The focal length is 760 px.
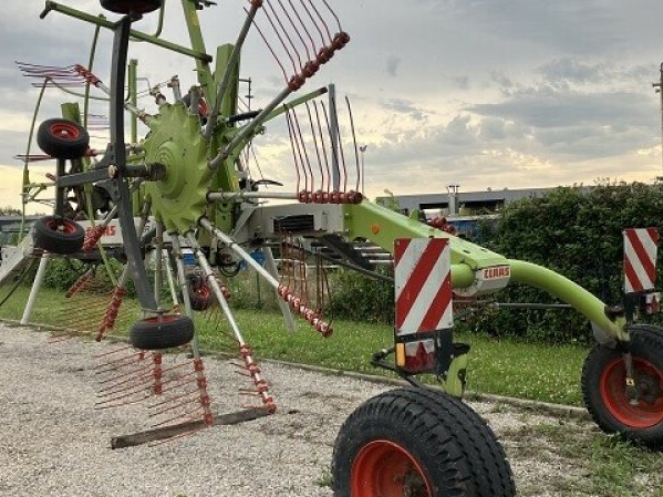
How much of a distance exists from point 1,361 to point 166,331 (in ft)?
18.2

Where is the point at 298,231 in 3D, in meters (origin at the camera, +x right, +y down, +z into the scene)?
(-0.24, -0.12, 5.51)

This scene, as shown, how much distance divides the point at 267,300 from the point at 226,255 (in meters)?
8.41

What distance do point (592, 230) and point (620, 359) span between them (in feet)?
15.2

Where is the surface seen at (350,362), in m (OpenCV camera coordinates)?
(0.20, 1.23, 8.23)

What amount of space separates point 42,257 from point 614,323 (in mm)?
5401

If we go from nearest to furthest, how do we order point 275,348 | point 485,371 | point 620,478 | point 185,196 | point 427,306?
point 427,306, point 620,478, point 185,196, point 485,371, point 275,348

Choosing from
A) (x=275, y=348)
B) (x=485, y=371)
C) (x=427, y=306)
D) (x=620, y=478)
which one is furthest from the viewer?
(x=275, y=348)

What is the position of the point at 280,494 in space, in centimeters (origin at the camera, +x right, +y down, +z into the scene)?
(-29, 140, 432)

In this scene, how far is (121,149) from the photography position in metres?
5.08

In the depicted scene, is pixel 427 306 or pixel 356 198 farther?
pixel 356 198

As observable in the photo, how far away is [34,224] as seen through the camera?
214 inches

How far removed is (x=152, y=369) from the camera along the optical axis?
313 inches

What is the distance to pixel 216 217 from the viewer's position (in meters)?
5.81

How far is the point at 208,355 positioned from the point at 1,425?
325 cm

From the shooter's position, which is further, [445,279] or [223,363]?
[223,363]

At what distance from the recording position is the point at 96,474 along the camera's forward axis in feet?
15.7

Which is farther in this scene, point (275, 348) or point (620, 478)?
point (275, 348)

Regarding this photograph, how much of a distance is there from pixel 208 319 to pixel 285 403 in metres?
3.96

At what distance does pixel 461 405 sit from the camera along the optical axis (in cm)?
316

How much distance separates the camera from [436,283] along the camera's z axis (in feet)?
11.4

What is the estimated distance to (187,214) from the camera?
5672mm

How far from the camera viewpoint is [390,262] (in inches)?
231
